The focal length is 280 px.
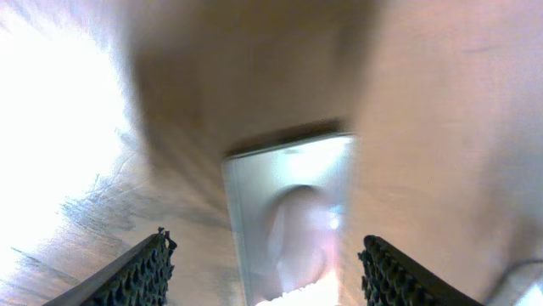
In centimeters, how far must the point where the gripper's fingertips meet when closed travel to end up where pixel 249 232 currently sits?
9.4

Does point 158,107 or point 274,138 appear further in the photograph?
point 274,138

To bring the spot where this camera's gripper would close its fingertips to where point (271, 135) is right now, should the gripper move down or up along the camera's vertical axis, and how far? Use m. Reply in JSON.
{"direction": "up", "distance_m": 0.044}

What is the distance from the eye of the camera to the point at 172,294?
0.179m

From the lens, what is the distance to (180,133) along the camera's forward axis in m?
0.142

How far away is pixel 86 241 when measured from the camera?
0.468 feet

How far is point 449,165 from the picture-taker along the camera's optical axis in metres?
0.254

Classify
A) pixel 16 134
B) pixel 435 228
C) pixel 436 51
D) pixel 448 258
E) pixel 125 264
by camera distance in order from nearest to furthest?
pixel 125 264 → pixel 16 134 → pixel 436 51 → pixel 435 228 → pixel 448 258

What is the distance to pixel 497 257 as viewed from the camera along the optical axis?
0.396 metres

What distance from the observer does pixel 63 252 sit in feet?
0.459

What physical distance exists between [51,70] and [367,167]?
19.4cm

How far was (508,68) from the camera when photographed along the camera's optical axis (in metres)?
0.237

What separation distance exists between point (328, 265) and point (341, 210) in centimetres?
5.6

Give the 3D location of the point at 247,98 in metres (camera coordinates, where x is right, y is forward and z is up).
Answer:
(-0.014, 0.150, 0.030)

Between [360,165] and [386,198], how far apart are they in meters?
0.051

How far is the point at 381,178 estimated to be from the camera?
0.221 meters

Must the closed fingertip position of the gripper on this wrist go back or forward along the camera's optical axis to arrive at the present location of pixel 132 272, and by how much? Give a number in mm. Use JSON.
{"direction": "back", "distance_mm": 24}

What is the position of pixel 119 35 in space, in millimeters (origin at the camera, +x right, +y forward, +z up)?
(-65, 116, 50)

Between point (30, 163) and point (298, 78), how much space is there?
13.5 centimetres

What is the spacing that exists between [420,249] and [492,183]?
0.366 ft

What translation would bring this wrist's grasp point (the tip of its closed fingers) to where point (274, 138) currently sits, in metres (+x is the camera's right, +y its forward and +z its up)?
(0.001, 0.071, 0.042)

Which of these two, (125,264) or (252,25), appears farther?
(252,25)

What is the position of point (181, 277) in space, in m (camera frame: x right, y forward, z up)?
(-0.059, 0.177, -0.080)

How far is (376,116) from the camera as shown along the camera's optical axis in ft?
0.634

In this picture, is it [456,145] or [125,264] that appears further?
[456,145]

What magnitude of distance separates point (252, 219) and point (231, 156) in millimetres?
49

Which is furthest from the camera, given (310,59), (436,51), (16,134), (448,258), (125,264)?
(448,258)
